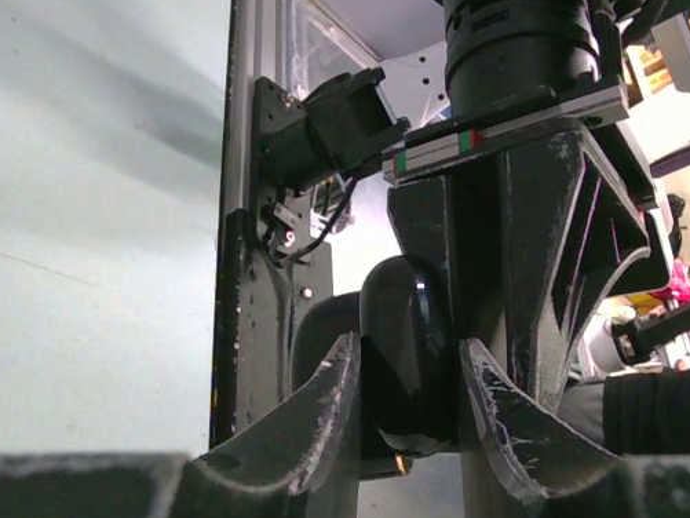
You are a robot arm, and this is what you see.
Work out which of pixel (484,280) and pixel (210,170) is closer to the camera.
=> pixel (484,280)
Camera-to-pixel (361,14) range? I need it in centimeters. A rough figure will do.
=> roughly 84 centimetres
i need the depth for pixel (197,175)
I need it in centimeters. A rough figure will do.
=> roughly 54 centimetres
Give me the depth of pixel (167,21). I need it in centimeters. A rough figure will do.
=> roughly 58 centimetres
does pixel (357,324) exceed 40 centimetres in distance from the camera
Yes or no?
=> no
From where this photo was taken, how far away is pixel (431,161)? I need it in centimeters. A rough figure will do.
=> roughly 18 centimetres
